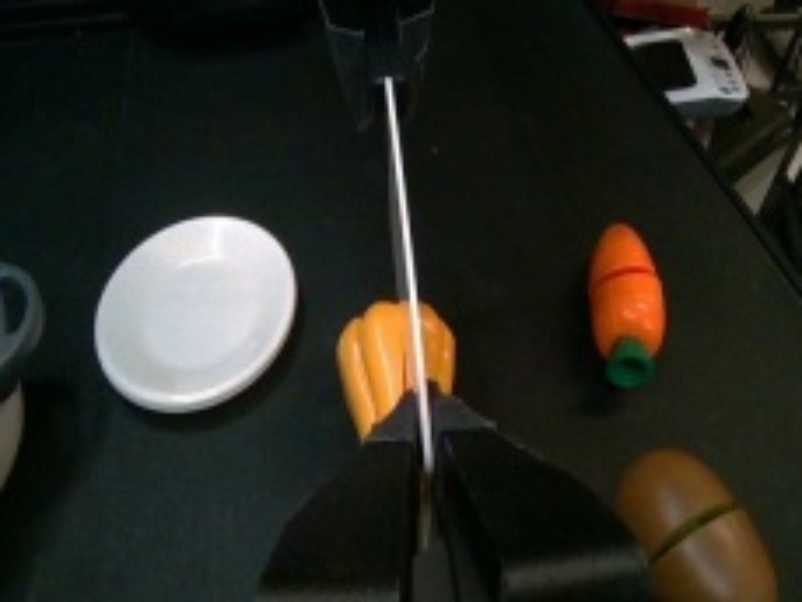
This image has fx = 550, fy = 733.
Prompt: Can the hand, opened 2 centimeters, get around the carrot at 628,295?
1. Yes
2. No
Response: 2

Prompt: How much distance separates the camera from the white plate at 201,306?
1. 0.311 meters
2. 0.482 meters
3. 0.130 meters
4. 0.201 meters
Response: 1

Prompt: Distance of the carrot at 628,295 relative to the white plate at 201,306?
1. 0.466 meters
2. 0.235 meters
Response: 2

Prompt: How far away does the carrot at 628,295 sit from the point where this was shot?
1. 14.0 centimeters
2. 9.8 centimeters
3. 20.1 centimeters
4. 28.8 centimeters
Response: 4

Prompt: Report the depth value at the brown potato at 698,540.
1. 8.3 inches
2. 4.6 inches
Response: 1

